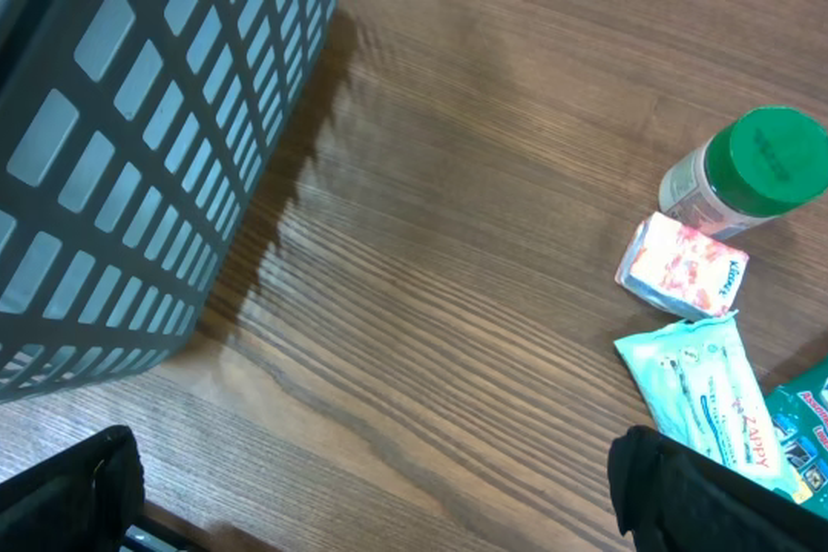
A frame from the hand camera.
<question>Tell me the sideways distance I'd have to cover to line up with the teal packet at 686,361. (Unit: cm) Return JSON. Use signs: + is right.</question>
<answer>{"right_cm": 20.2}</answer>
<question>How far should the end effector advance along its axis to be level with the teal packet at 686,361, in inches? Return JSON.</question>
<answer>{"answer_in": 7.9}</answer>
